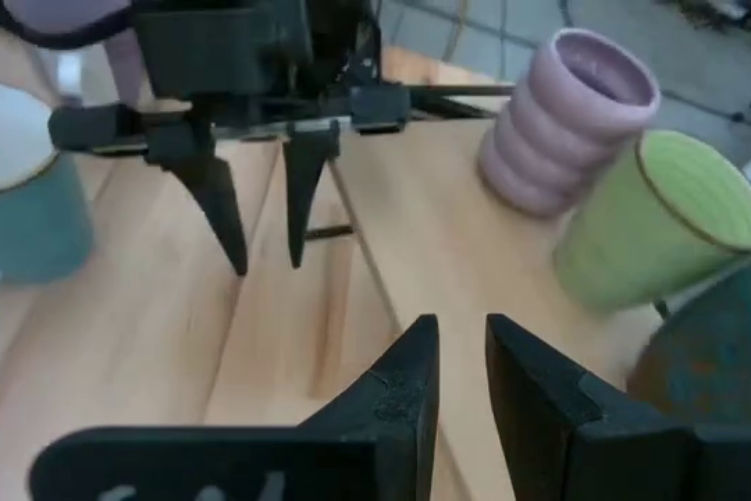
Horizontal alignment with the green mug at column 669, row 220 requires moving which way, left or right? right
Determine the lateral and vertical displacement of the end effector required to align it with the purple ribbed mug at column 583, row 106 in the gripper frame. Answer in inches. You'd move 3.2 inches right and 1.7 inches up.
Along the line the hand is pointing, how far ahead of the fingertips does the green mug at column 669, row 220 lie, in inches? About 4.6 inches.
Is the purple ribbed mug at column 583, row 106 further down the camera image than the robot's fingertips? No.
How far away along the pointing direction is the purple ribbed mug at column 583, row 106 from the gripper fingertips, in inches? 7.0 inches.
